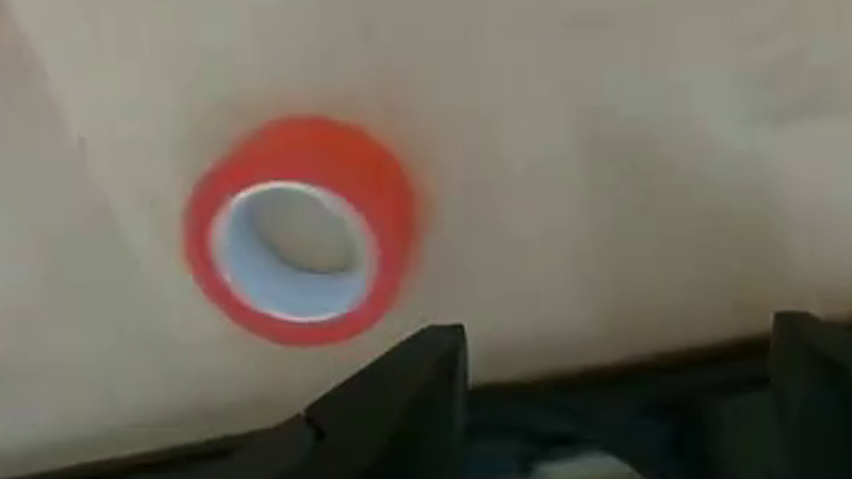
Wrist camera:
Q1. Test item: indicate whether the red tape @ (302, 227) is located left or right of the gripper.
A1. Left

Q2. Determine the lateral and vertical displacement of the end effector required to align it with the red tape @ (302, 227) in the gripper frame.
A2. Left by 8.1 centimeters, down by 2.8 centimeters

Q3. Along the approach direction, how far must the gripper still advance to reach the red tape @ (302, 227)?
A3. 11.2 centimeters

